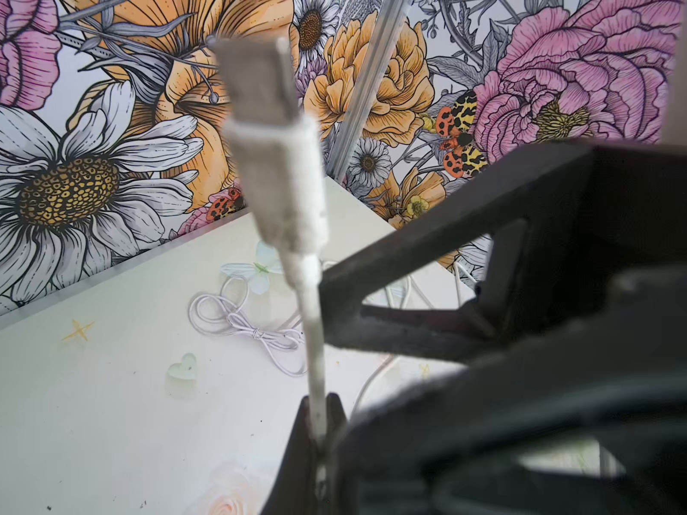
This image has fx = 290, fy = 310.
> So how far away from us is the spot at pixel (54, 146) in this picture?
274 mm
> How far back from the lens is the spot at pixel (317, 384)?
78 mm
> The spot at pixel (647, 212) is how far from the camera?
70 mm
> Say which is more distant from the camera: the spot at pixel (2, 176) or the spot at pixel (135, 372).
The spot at pixel (135, 372)
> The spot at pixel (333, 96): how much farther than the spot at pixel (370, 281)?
538 mm
